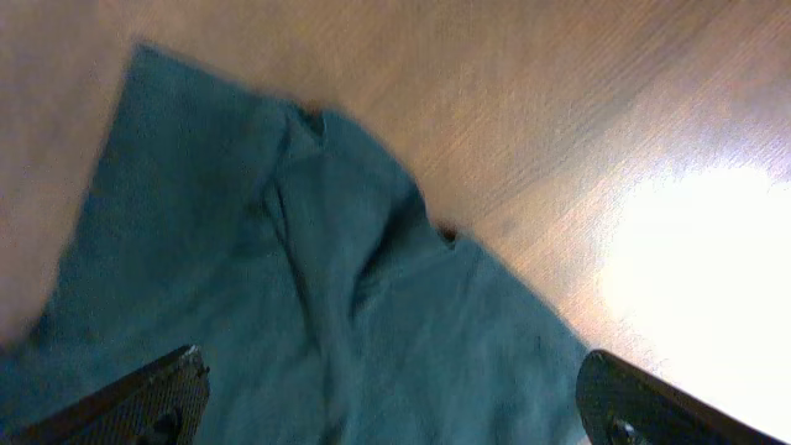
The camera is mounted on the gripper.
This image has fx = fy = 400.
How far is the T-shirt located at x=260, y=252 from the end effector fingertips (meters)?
0.241
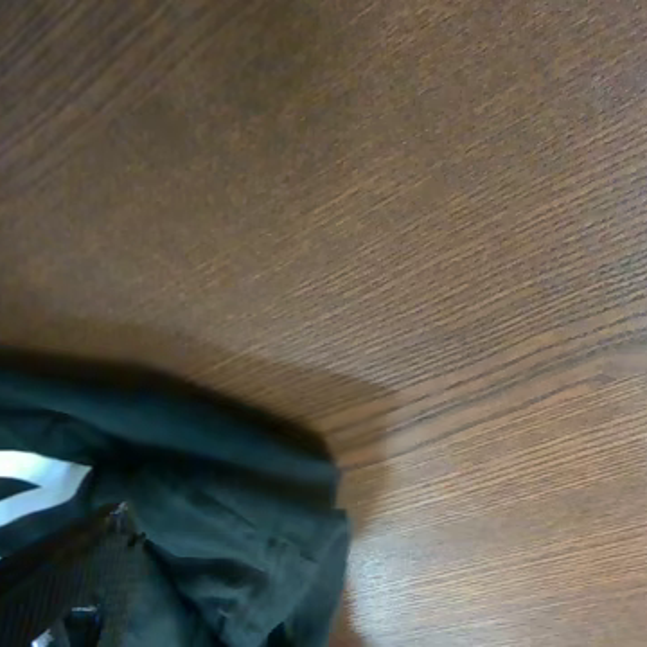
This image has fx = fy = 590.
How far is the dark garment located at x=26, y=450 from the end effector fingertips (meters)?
0.263
